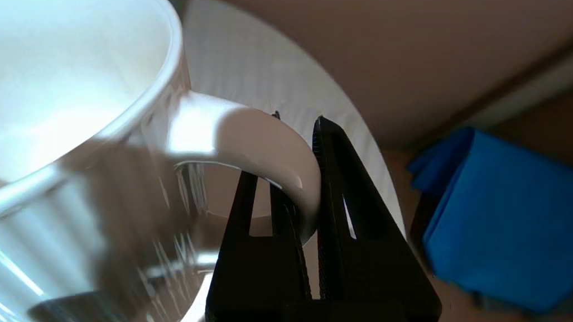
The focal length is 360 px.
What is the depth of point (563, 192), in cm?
58.5
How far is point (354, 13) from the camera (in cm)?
46.2
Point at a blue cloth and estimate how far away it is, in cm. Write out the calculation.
Position in the image: (518, 227)
Endpoints: (469, 290), (529, 150)
Apparent span = √((529 − 469)² + (290 − 150)²) = 152 px
Real span ≈ 25.2 cm
Distance from the camera = focal length × real span / apparent span = 360 × 25.2 / 152 = 59.7 cm
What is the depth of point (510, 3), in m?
0.412
